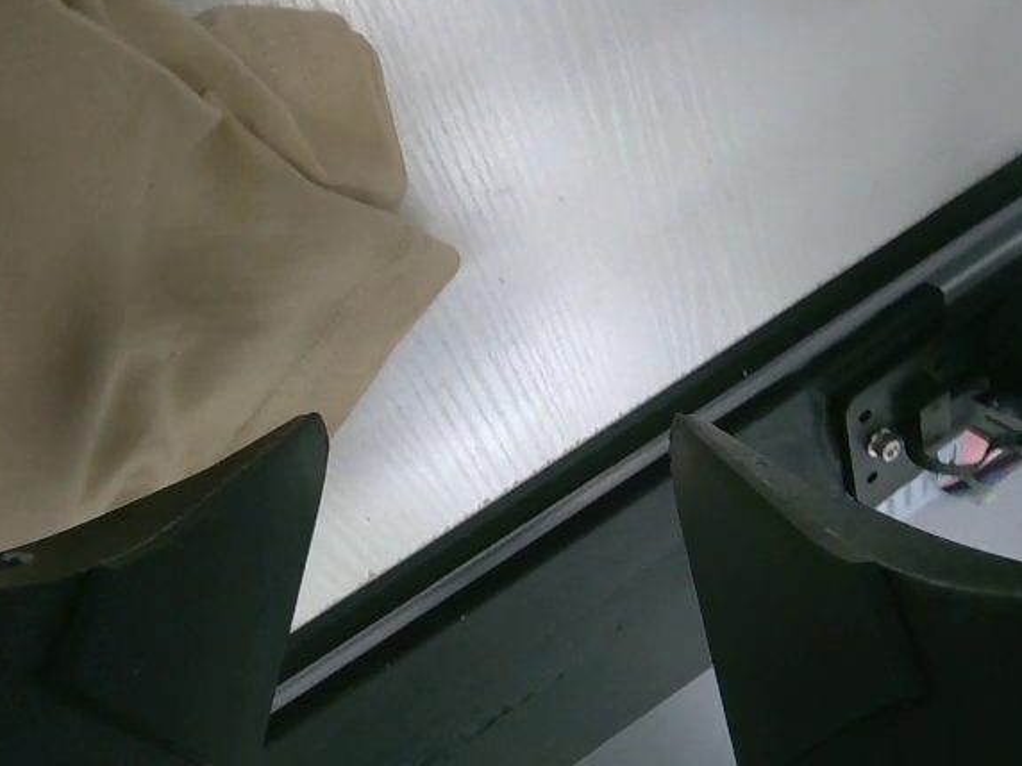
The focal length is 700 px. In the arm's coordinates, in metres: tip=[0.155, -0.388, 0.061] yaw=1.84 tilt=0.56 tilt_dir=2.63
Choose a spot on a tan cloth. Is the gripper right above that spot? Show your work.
Tan cloth: at (174, 266)
Spot straight below the gripper: (420, 328)
Error right in the image ≈ -0.056 m
Error up in the image ≈ 0.032 m
Image right, in the arm's axes = (cos(yaw), sin(yaw)) = (cos(1.84), sin(1.84)) = (-0.266, 0.964)
Image up, in the arm's axes = (-sin(yaw), cos(yaw)) = (-0.964, -0.266)
Move = error right * image right + error up * image up = -0.056 * (-0.266, 0.964) + 0.032 * (-0.964, -0.266) = (-0.016, -0.062) m
Goal = tip + move = (0.155, -0.388) + (-0.016, -0.062) = (0.139, -0.450) m
Distance to move = sqrt((-0.016)^2 + (-0.062)^2) = 0.064 m
Lined up (within 0.02 m)? 0.064 >= 0.02, so no
